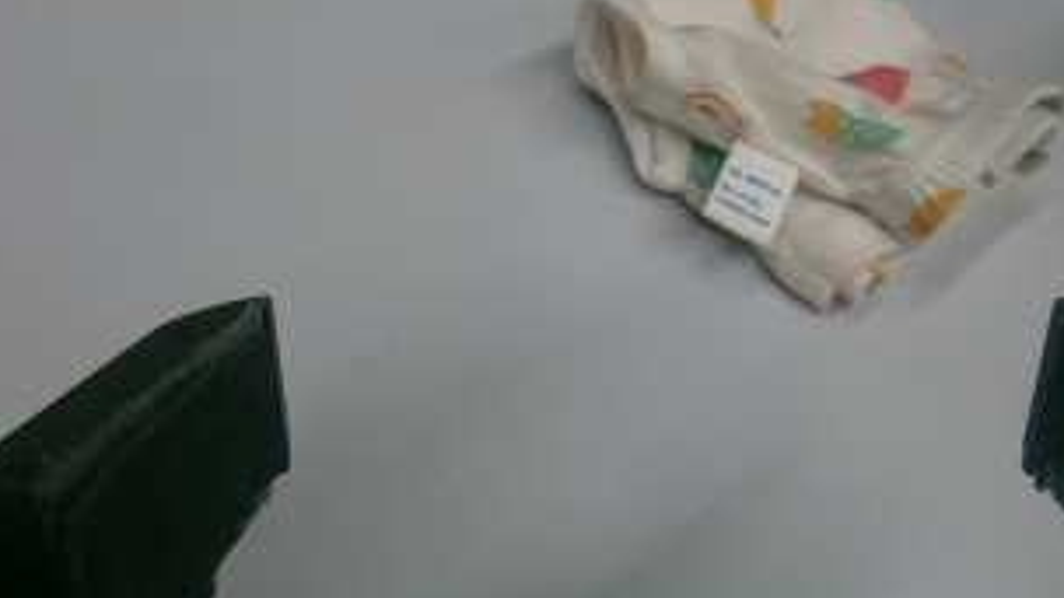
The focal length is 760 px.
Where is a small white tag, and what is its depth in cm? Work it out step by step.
Position in the image: (754, 183)
Endpoints: (720, 178), (782, 210)
Size in the image = √((782 - 720)² + (210 - 178)²) = 70 px
Real size ≈ 1.9 cm
Depth = focal length × real size / size in the image = 760 × 1.9 / 70 = 20.6 cm
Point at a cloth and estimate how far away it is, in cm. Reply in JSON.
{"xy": [771, 54], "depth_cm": 23.1}
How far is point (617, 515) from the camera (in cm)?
15.9
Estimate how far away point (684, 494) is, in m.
0.165
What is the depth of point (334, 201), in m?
0.204
